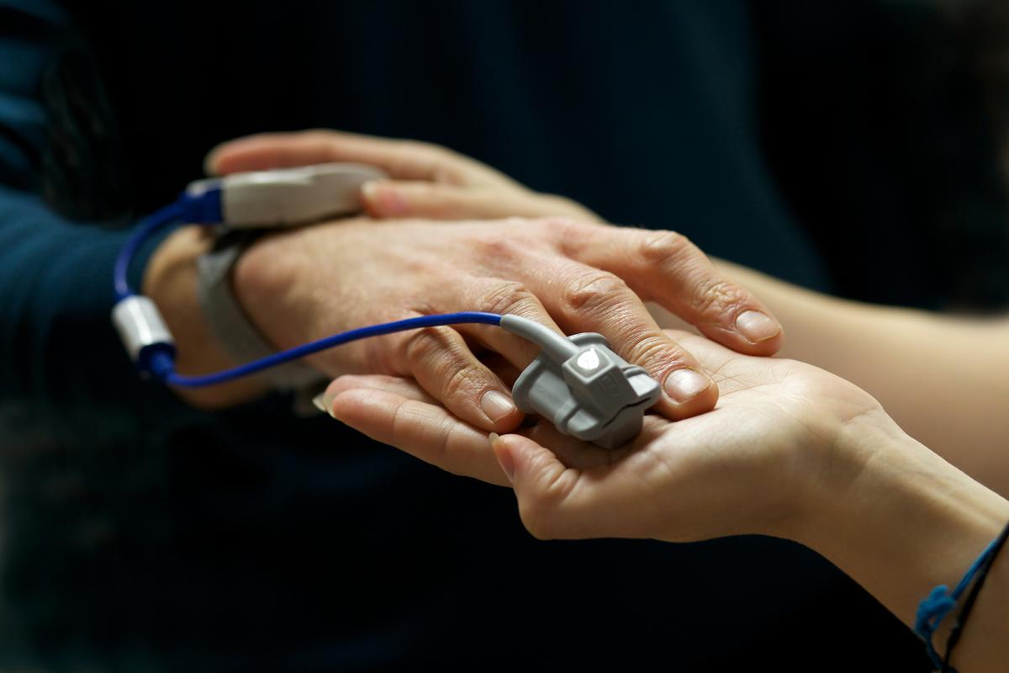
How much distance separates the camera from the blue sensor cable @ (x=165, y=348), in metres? 0.437 metres
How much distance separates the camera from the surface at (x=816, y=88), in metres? 0.654 metres
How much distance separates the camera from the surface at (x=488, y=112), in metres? 0.575 metres
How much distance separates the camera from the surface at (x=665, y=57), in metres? 0.595 metres
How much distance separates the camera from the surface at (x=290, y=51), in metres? 0.549 metres
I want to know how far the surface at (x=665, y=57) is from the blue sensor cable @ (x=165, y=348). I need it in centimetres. 26.4 centimetres
